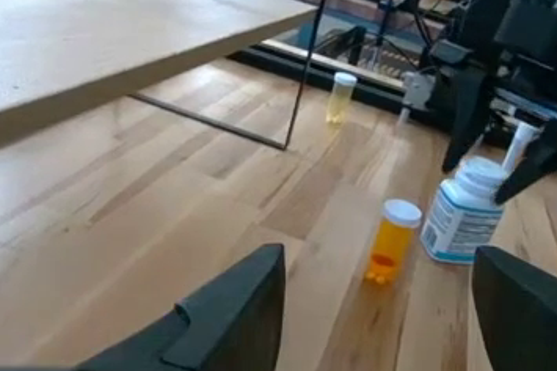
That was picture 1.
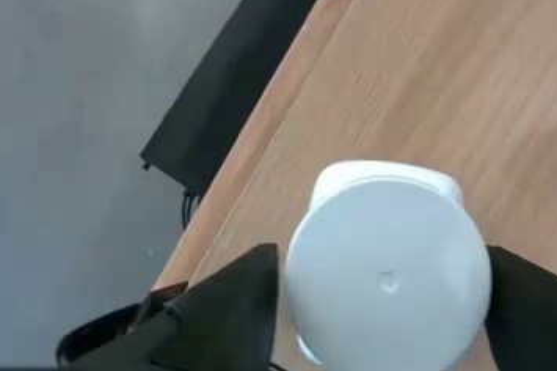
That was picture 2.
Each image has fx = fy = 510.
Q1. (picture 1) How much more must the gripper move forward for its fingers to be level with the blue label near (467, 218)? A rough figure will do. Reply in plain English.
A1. Depth-wise, along the approach, the blue label near (467, 218) lies in front of the fingers by 26cm.

